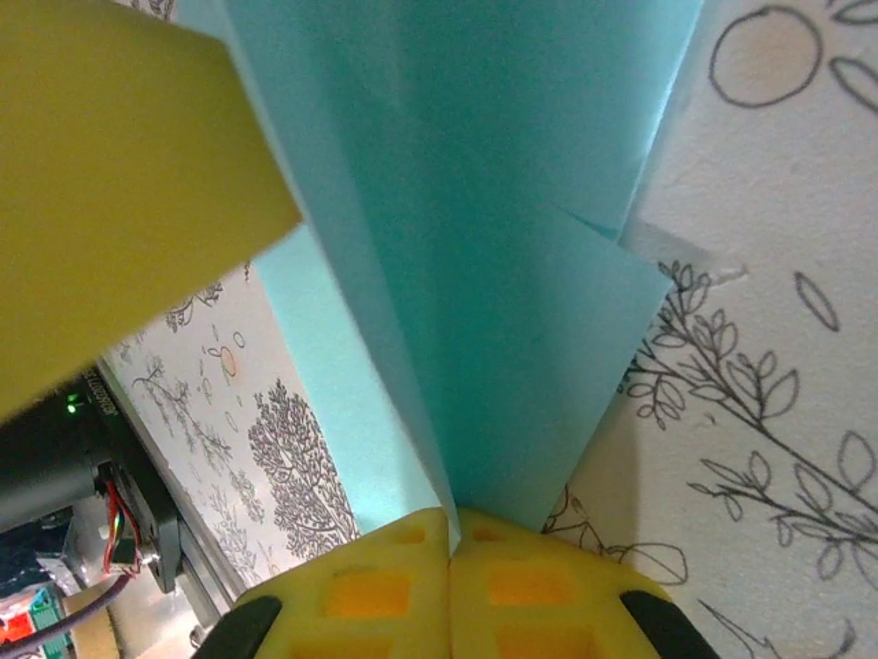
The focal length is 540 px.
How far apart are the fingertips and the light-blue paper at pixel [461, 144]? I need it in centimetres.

6.4

